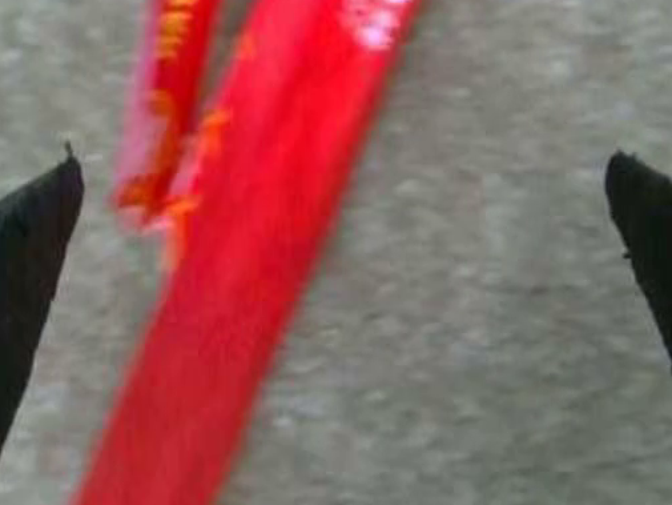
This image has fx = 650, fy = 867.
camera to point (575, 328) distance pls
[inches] 5.8
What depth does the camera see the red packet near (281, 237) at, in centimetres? 14.5
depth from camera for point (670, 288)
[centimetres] 10.9
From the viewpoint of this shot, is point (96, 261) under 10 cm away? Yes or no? No.
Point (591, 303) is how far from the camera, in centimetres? 14.6
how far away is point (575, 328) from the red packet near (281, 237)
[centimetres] 6.6
